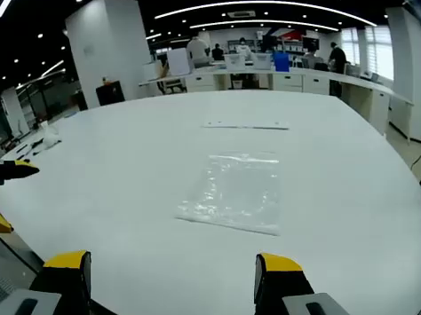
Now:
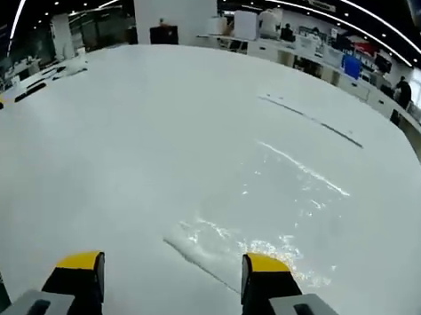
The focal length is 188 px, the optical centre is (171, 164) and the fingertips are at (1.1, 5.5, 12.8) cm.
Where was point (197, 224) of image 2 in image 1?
[180, 212]
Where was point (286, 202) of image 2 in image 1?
[236, 188]
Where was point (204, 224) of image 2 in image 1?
[184, 211]
